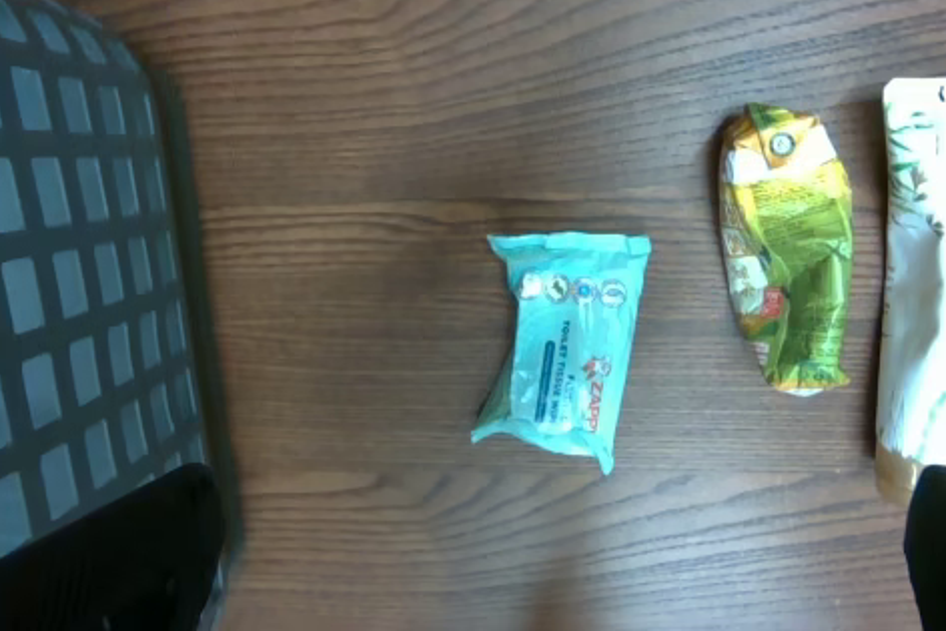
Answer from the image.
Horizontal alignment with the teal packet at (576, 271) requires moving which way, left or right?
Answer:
Right
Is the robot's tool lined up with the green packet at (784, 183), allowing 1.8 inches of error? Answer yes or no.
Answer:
No
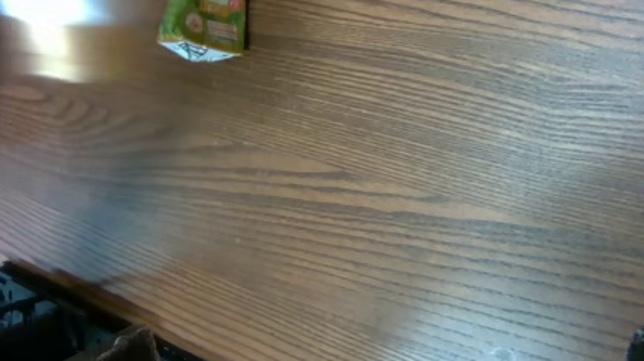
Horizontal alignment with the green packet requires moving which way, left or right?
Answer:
Left
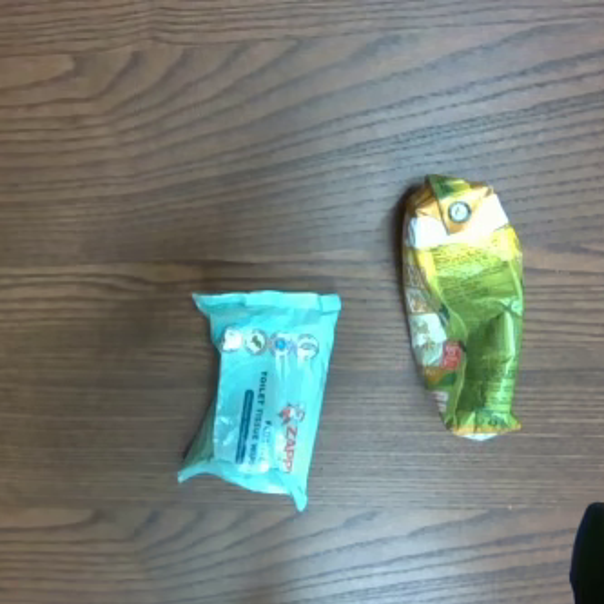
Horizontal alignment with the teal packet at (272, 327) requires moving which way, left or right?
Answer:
Right
